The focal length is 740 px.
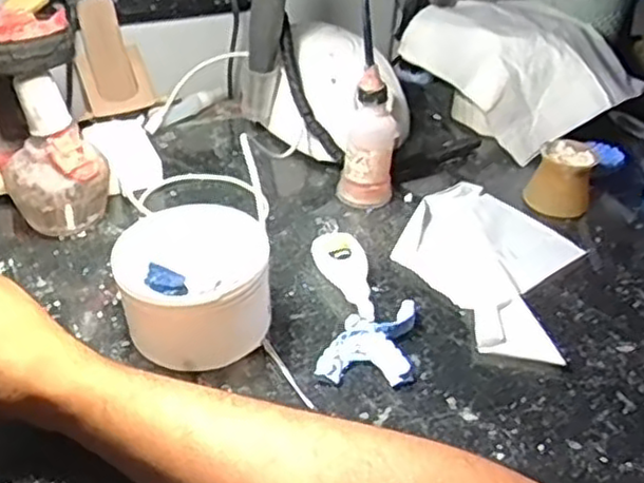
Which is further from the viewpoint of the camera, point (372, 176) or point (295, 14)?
point (295, 14)

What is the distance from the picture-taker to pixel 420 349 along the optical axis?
471 mm

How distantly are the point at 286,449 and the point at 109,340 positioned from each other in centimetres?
18.6

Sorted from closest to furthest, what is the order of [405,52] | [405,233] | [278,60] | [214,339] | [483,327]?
[214,339], [483,327], [405,233], [278,60], [405,52]

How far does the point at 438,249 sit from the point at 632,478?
8.33 inches

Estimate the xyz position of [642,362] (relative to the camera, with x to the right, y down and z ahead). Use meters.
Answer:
(0.201, 0.076, 0.471)

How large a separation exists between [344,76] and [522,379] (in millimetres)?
299

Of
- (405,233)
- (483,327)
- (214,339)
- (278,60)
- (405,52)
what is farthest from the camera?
(405,52)

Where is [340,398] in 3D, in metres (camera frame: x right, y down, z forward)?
(0.011, 0.093, 0.434)

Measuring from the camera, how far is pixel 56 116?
19.80 inches

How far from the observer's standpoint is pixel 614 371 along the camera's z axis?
1.521 ft

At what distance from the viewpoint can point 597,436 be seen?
422mm

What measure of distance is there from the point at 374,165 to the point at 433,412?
0.715 feet

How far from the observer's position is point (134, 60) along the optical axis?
2.265 ft

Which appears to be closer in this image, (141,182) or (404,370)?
(404,370)

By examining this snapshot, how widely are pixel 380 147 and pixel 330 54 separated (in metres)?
0.123

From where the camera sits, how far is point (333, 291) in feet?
1.686

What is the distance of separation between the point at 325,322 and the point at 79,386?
18.1 centimetres

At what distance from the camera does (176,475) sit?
1.084ft

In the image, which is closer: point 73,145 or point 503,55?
point 73,145

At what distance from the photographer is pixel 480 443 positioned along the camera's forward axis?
0.413m

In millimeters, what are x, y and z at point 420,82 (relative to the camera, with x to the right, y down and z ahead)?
(100, -162, 763)

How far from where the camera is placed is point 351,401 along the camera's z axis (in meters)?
0.434
